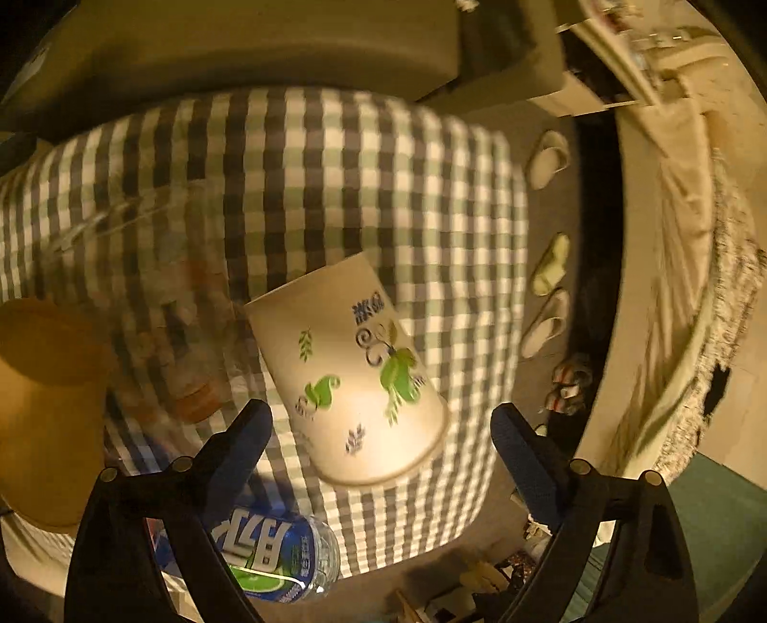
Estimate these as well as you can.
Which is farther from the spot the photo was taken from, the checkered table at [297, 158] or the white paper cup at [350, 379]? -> Of the checkered table at [297, 158] and the white paper cup at [350, 379], the one farther from the camera is the checkered table.
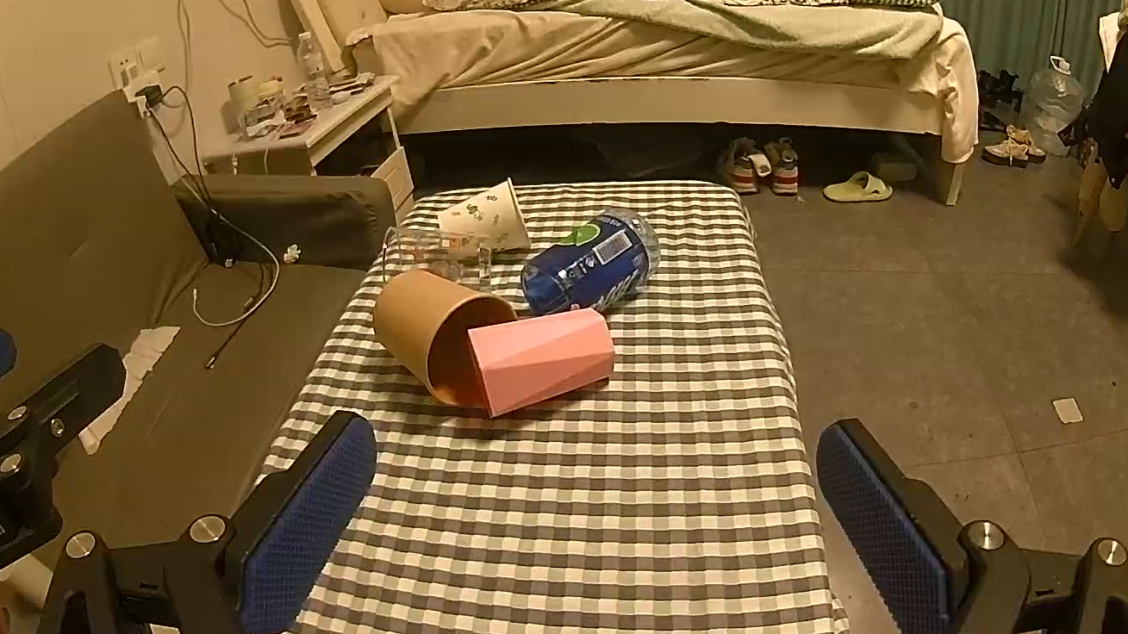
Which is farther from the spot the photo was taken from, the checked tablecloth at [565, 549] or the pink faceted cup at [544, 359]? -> Of the checked tablecloth at [565, 549] and the pink faceted cup at [544, 359], the one farther from the camera is the pink faceted cup.
